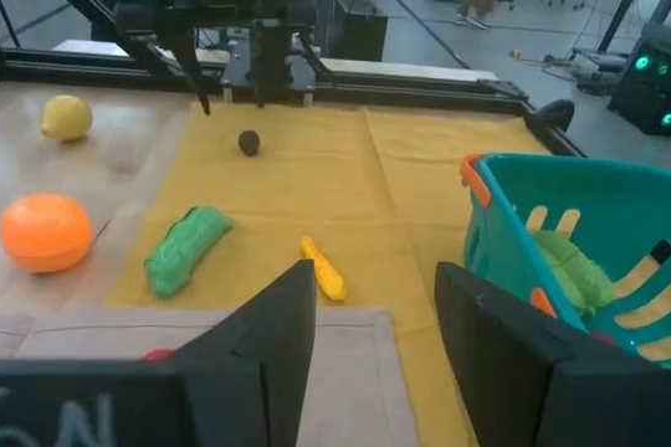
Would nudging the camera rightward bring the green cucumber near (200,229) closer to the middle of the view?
no
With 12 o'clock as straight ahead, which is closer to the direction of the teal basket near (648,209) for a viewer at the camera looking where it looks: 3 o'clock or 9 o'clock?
3 o'clock
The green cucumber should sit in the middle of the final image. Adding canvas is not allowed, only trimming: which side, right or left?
right
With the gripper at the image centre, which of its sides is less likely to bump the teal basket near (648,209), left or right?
left
